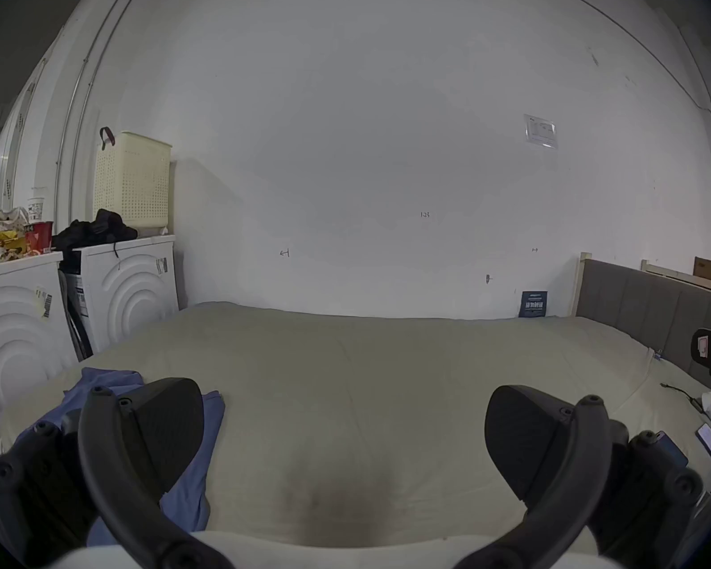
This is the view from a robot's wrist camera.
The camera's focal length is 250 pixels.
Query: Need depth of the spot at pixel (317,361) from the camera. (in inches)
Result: ~28.0 inches
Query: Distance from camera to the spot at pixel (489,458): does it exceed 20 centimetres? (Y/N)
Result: Y
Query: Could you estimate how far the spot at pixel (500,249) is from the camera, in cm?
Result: ~108.3 centimetres
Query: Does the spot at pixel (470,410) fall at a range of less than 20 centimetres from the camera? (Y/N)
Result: N
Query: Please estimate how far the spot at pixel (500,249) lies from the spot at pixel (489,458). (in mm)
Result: ~981 millimetres
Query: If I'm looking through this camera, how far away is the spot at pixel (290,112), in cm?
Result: ~100.0 centimetres
